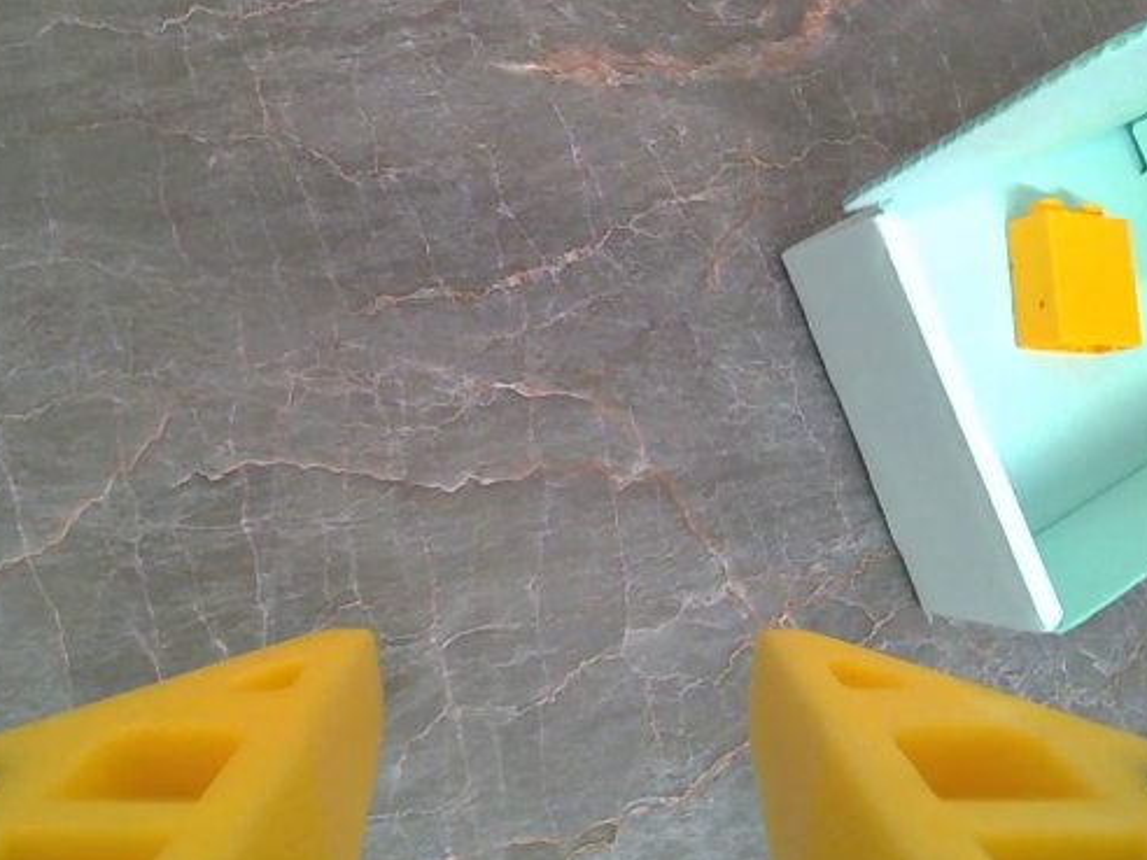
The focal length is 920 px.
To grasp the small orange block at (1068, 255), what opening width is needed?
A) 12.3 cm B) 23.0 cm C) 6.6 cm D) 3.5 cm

D

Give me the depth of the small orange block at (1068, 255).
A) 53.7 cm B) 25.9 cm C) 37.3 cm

B

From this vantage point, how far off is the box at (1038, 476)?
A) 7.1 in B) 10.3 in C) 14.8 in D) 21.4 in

B

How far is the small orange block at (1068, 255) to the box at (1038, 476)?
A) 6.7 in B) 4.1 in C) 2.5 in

C

